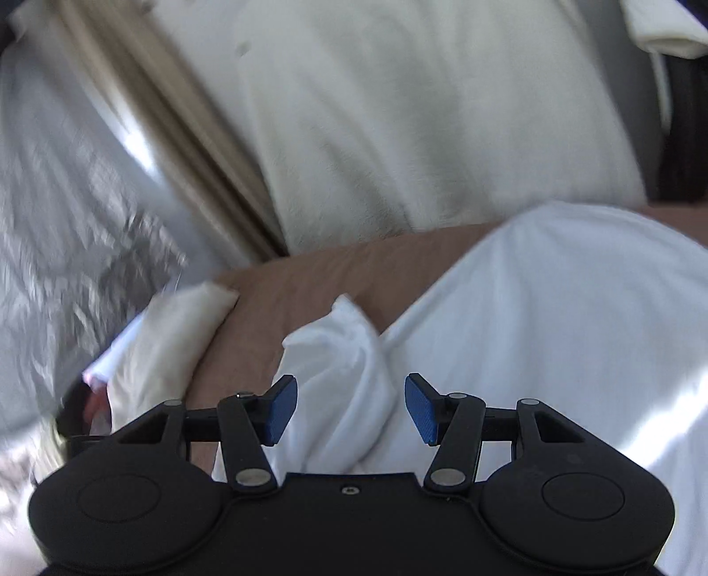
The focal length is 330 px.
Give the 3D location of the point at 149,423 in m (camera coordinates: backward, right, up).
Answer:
(-0.074, -0.054, -0.034)

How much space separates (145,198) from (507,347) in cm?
116.3

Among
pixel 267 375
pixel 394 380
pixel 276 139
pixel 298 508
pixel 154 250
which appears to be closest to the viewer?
pixel 298 508

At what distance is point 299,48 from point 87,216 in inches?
32.36

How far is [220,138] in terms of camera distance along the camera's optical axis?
1.01 m

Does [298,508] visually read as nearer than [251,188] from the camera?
Yes

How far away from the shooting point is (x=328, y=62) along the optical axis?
48.5cm

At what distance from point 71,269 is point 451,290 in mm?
1026

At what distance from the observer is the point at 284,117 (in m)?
0.62

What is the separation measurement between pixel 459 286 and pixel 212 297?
1.448 ft

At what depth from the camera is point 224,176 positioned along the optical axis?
1.06m

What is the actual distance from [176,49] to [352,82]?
0.89m

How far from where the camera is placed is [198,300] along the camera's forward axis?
554mm

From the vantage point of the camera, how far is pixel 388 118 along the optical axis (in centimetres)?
50.6

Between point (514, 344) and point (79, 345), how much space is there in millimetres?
1051

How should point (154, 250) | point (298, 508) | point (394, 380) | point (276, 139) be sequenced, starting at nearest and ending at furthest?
1. point (298, 508)
2. point (394, 380)
3. point (276, 139)
4. point (154, 250)

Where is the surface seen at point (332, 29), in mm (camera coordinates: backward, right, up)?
(-441, -24, 489)

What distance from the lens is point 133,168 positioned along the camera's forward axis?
906mm

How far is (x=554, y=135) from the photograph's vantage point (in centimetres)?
41.1

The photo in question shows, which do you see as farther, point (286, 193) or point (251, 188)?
point (251, 188)

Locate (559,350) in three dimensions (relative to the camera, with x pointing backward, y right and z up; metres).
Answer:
(-0.217, 0.169, -0.039)

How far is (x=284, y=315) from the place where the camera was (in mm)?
464

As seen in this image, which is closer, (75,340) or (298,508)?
(298,508)
